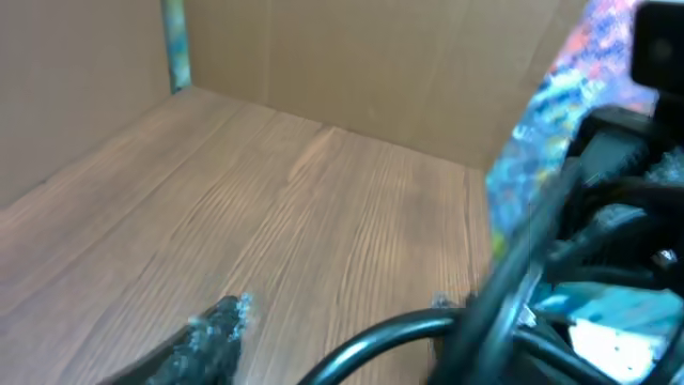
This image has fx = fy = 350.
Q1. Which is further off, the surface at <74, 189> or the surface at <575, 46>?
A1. the surface at <575, 46>

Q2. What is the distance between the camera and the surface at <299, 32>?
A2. 772 millimetres

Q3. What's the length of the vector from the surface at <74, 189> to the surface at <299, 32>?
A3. 539 millimetres

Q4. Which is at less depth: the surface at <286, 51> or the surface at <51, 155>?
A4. the surface at <51, 155>

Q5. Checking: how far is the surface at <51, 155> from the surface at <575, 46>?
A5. 1010 millimetres

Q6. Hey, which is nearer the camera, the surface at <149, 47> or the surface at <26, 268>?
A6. the surface at <26, 268>

